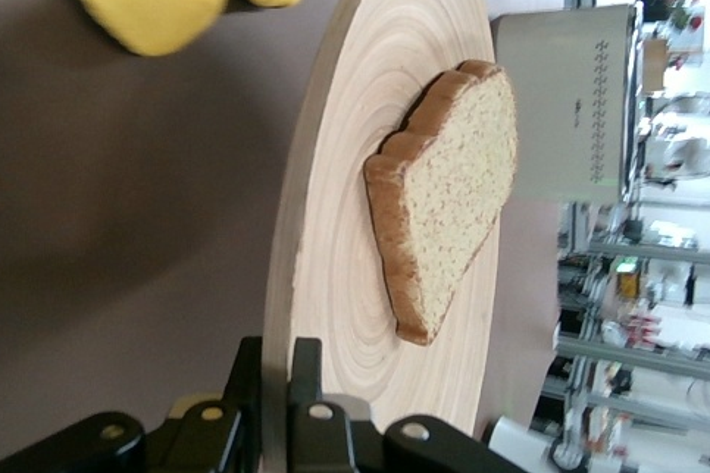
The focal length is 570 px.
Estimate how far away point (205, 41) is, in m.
0.298
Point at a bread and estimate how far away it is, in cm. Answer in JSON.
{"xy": [438, 178], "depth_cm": 25.4}
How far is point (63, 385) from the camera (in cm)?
23.7
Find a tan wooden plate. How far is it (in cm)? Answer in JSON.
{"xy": [409, 18], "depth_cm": 23.4}
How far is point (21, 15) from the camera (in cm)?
21.2
